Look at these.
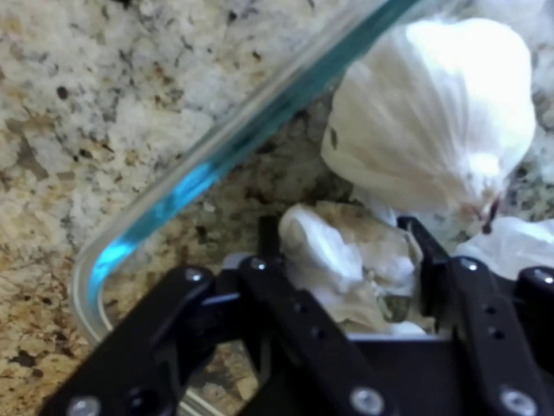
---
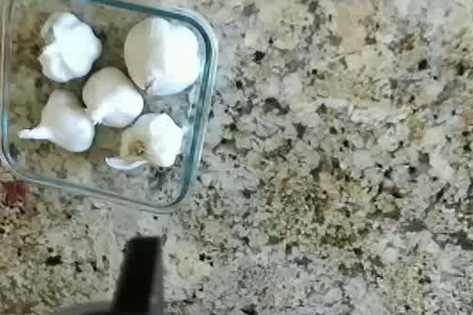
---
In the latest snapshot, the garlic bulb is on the left.
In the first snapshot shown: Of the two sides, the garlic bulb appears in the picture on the right.
